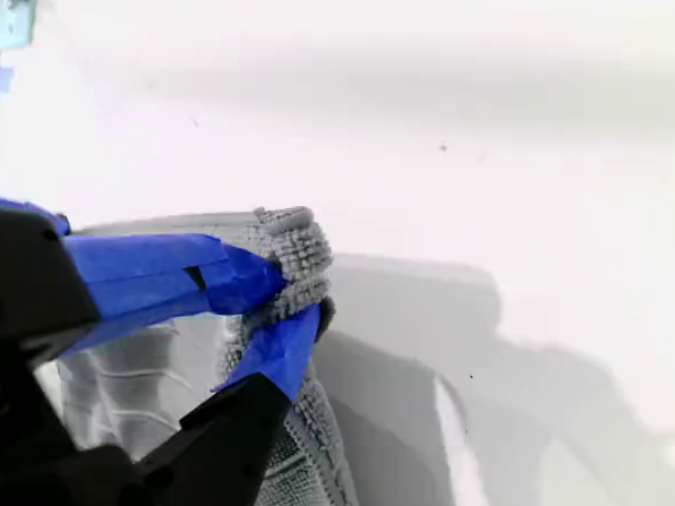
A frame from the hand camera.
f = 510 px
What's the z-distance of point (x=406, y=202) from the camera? 16.7 centimeters
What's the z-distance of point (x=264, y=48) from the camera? 20.0 centimeters
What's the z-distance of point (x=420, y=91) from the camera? 16.6 centimeters
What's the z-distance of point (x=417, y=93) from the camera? 16.6 centimeters
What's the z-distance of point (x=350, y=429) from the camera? 17.6 centimeters
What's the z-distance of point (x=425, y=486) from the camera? 16.2 centimeters
